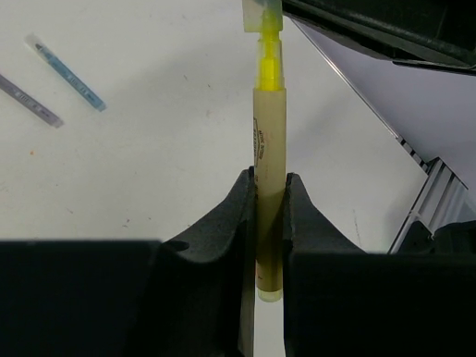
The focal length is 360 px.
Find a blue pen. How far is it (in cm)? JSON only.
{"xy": [68, 77], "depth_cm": 42.5}
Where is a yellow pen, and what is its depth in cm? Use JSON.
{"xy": [268, 145], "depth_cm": 12.0}
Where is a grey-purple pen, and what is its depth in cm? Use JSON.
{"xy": [25, 96], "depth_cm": 39.0}
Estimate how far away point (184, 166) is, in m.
0.455
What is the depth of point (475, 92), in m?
0.651
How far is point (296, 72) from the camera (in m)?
0.653
